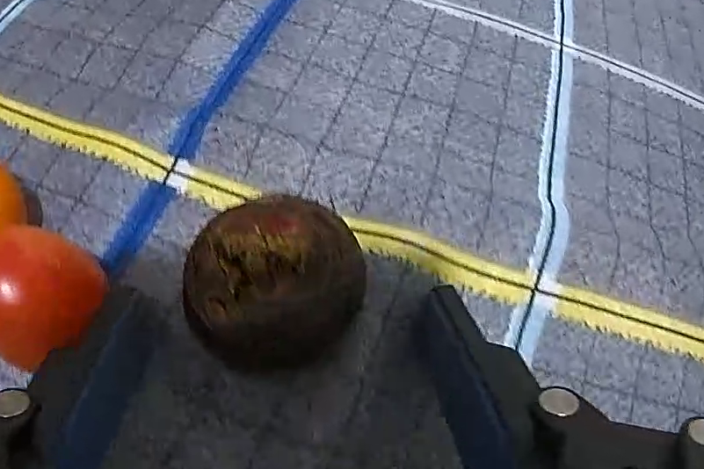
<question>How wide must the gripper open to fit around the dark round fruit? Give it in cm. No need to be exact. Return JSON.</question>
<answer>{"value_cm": 4}</answer>
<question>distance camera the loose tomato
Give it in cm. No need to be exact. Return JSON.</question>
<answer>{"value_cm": 10}</answer>
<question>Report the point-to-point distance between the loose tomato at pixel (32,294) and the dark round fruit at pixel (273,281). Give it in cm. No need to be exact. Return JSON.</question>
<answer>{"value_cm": 5}</answer>
